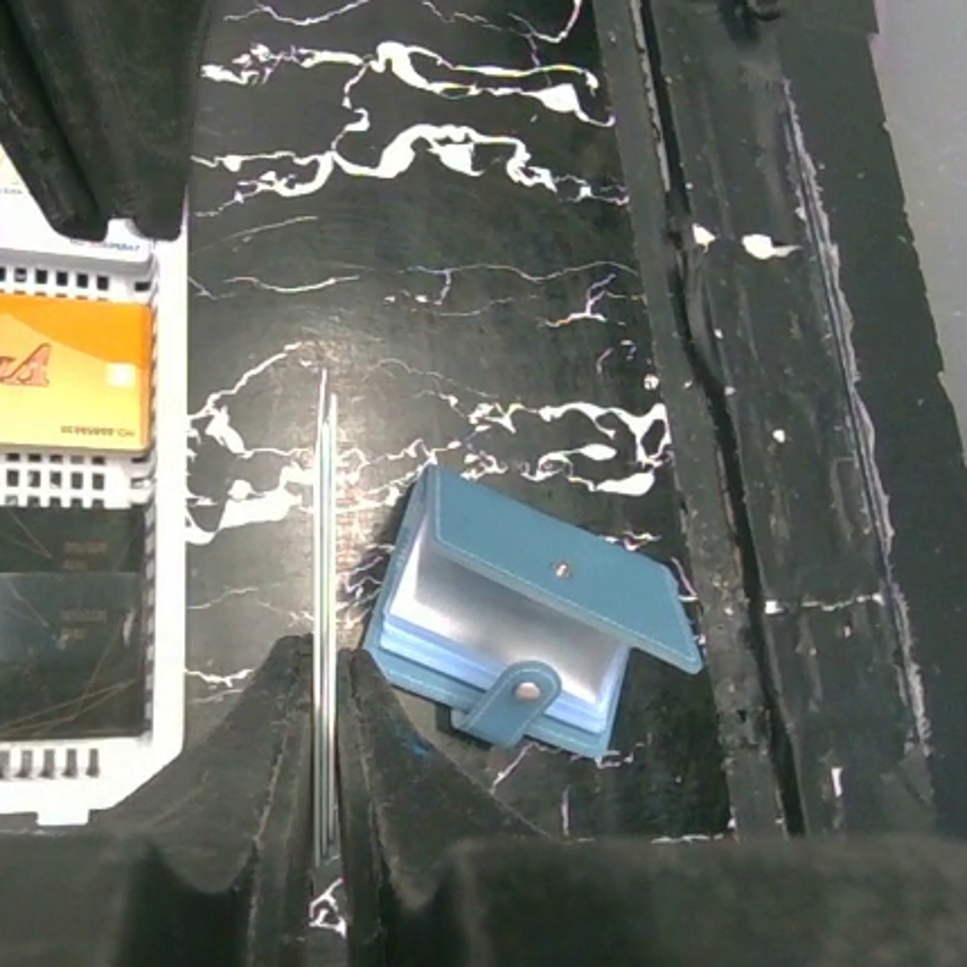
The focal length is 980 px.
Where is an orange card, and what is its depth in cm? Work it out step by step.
Location: (21, 370)
Endpoints: (17, 444), (25, 296)
Span in pixels = √((25 − 17)² + (444 − 296)²) = 148 px
True span ≈ 5.4 cm
Depth = focal length × true span ÷ span in pixels = 980 × 5.4 ÷ 148 = 35.8 cm
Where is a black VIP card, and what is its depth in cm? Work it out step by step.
Location: (7, 648)
Endpoints: (12, 575), (12, 740)
Span in pixels = 740 − 575 = 165 px
True span ≈ 5.5 cm
Depth = focal length × true span ÷ span in pixels = 980 × 5.5 ÷ 165 = 32.7 cm
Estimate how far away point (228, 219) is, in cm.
38.7
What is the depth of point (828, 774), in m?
0.408
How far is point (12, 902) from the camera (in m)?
0.032
